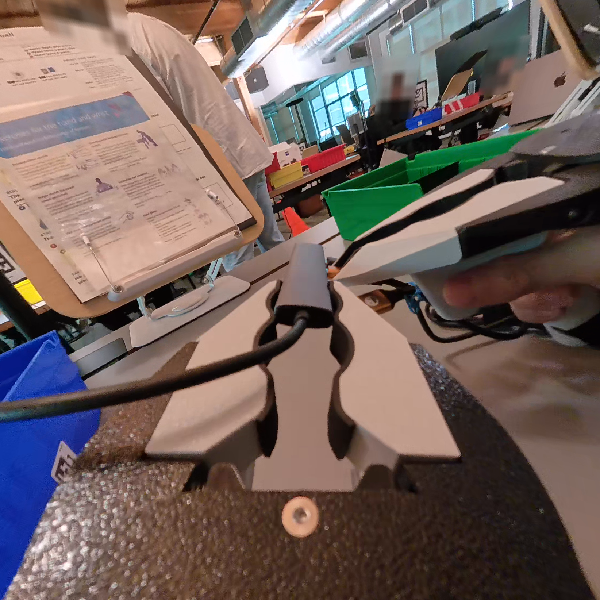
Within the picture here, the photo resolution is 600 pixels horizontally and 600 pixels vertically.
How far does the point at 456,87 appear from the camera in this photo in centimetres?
303.3

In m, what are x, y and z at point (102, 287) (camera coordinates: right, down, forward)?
(-0.256, -0.014, 0.386)

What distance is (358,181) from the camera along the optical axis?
0.620m

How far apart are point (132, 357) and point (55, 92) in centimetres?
41.1

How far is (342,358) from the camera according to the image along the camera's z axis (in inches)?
4.18

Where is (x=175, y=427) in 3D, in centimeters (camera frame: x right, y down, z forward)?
(-2.9, 3.0, 6.8)

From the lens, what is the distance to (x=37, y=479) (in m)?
0.185

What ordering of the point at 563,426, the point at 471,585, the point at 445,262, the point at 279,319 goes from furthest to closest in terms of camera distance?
the point at 563,426
the point at 445,262
the point at 279,319
the point at 471,585

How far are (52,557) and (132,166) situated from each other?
0.529m

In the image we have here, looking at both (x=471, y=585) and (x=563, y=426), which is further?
(x=563, y=426)

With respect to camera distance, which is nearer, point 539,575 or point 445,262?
point 539,575

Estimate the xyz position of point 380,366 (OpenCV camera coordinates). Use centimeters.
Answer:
(2.4, 2.0, 8.5)

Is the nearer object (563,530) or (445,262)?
(563,530)

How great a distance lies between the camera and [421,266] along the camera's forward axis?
0.136 m

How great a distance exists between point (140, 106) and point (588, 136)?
0.586 meters

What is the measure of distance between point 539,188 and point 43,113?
603mm

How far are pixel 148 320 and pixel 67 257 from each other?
7.98 inches

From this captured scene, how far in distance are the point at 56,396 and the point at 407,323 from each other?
0.927 feet

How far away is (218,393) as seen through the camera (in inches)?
3.01

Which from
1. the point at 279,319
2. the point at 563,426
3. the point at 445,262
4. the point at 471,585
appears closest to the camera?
the point at 471,585

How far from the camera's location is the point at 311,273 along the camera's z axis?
13.6 cm

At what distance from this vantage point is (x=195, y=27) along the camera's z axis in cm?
490.9

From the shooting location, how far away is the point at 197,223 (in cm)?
47.5
